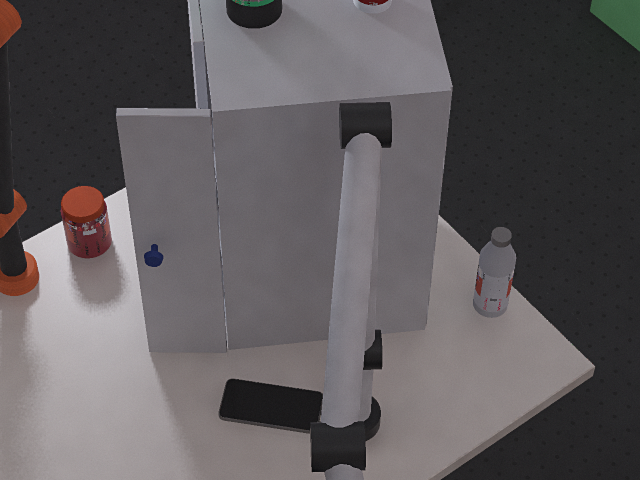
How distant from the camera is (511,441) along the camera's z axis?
10.091 feet

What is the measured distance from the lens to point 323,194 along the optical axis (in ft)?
6.868

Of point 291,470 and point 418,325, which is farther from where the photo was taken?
point 418,325

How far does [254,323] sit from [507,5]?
1.827 metres

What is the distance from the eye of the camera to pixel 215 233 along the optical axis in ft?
6.951

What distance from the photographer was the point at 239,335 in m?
2.330

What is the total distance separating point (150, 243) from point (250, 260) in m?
0.150

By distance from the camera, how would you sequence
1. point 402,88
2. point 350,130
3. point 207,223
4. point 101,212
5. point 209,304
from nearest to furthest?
point 350,130, point 402,88, point 207,223, point 209,304, point 101,212

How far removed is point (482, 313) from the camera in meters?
2.398

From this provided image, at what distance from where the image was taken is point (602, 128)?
3618 millimetres

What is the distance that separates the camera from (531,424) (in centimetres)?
310.1

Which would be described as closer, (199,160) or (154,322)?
(199,160)

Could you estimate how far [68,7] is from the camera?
3864 mm

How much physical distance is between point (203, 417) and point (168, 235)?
12.51 inches

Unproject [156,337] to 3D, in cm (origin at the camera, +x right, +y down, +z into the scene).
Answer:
(-25.0, 14.9, 231.8)

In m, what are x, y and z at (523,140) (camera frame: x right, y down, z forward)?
(0.483, -0.236, 3.591)

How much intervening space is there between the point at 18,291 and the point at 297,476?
55.2 cm
